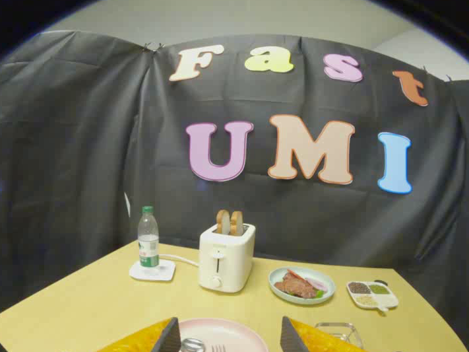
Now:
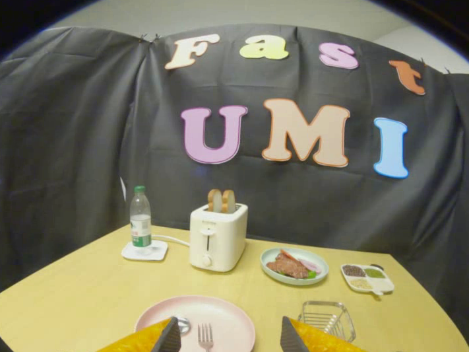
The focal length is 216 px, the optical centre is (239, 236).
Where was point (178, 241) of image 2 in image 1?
[186, 260]
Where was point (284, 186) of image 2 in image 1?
[290, 204]
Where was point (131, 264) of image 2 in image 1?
[139, 284]
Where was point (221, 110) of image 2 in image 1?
[226, 126]
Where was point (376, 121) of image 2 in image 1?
[381, 136]
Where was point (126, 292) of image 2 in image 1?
[137, 314]
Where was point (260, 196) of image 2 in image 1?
[266, 214]
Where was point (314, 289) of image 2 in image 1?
[321, 308]
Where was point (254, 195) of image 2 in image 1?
[261, 213]
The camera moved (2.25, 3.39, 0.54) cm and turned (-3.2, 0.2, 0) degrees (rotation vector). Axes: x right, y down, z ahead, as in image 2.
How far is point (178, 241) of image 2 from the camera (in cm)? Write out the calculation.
In image 1: (186, 260)
Lens distortion: small
With the camera's turn undone = (186, 260) rotated by (3.2, -0.2, 0) degrees = (185, 248)
Parallax in x = 185 − 178 = 7 px, too small to triangulate
Depth by eye ≈ 72.3 cm
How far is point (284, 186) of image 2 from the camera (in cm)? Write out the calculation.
In image 1: (290, 204)
Lens distortion: too large to triangulate
Depth by eye ≈ 83.0 cm
